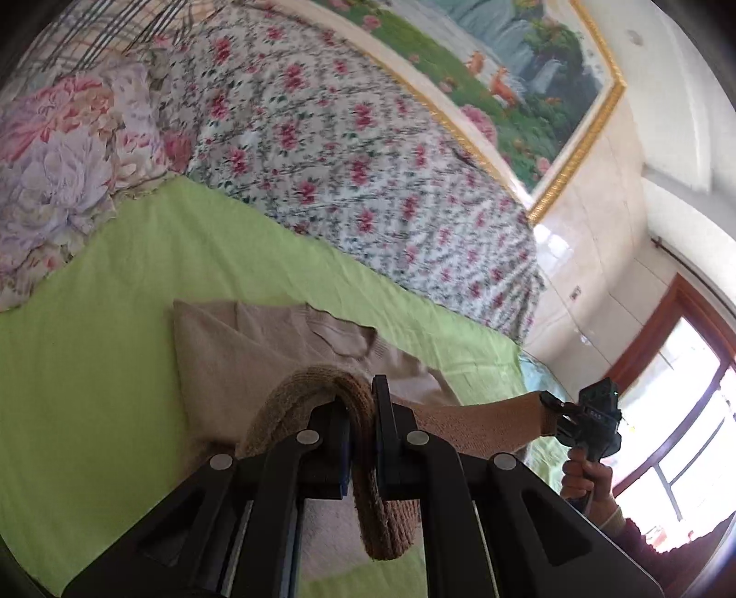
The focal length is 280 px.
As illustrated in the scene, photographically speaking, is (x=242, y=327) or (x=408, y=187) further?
(x=408, y=187)

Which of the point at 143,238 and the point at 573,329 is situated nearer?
the point at 143,238

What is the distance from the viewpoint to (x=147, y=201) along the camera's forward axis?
1.120ft

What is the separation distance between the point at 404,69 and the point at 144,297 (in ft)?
2.674

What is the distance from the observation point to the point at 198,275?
0.349 metres

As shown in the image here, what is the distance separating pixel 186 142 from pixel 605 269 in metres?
2.282

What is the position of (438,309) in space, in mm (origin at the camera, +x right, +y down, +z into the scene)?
(214, 4, 788)

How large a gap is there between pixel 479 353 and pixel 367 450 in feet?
2.744

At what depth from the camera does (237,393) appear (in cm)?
26.6

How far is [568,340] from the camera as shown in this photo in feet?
6.043

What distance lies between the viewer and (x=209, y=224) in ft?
1.352

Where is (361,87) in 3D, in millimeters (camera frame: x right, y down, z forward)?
(-2, -435, 437)

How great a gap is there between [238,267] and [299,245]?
6.44 inches

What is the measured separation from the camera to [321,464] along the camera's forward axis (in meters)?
0.073

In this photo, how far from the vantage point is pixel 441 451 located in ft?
0.239

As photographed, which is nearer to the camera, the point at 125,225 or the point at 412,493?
the point at 412,493

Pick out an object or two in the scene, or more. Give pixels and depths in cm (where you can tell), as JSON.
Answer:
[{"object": "green sheet", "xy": [115, 276]}, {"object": "sweater", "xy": [221, 350], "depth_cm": 27.9}]

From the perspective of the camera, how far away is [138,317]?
247mm
